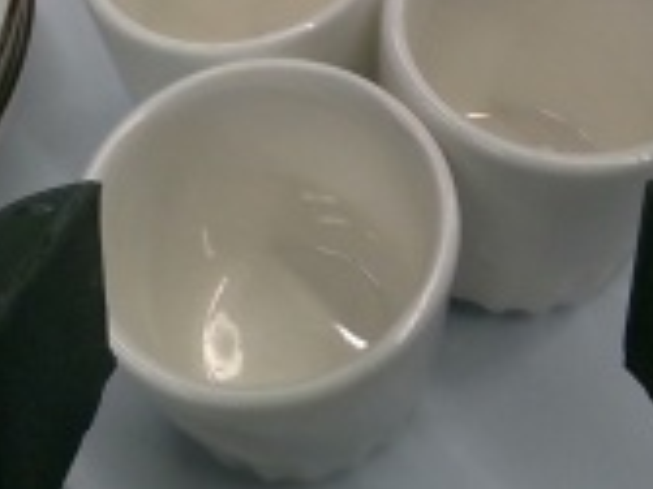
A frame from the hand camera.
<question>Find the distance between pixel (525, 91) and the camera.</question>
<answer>8.0 in</answer>
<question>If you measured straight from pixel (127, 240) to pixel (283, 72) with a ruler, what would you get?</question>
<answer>1.6 in</answer>
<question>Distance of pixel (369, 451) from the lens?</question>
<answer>7.1 in</answer>
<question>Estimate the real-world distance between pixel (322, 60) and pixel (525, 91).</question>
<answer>2.6 in</answer>
